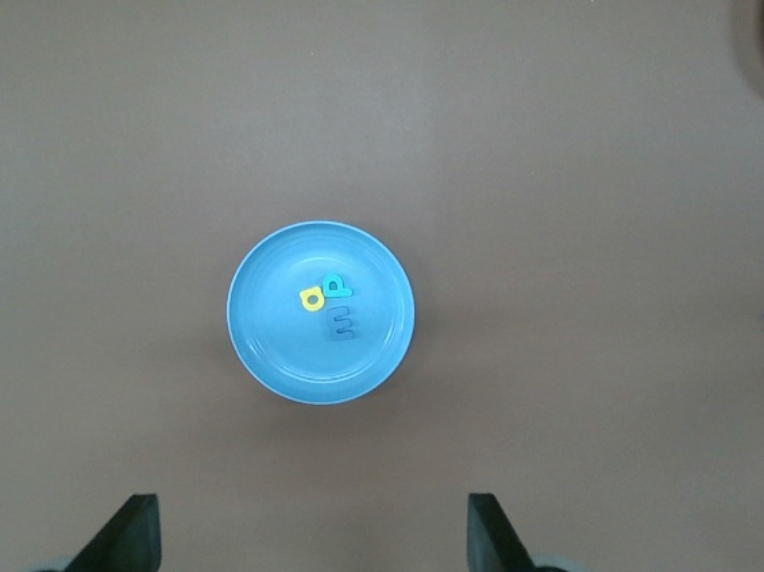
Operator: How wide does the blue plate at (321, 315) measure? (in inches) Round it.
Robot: About 8 inches across.
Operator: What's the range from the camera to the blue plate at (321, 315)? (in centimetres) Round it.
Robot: 57 centimetres or so.
